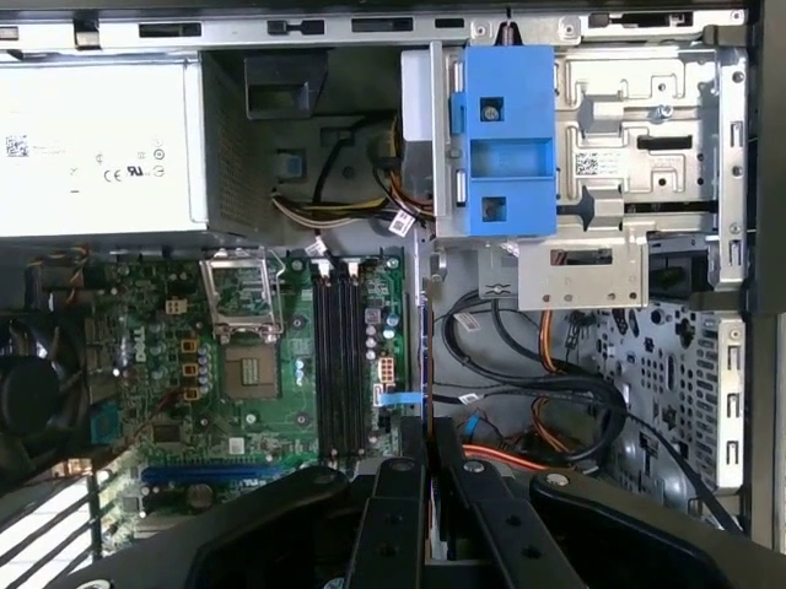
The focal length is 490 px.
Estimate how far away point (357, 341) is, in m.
0.363
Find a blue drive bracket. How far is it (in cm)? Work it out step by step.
Position in the image: (504, 115)
Endpoints: (502, 47), (502, 236)
Size in pixels = 236 - 47 = 189 px
Physical size ≈ 8.1 cm
Depth = focal length · physical size / size in pixels = 490 · 8.1 / 189 = 21.0 cm
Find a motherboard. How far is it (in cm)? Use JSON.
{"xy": [209, 416], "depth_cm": 37.2}
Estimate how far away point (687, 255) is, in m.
0.243
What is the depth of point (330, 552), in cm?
10.6
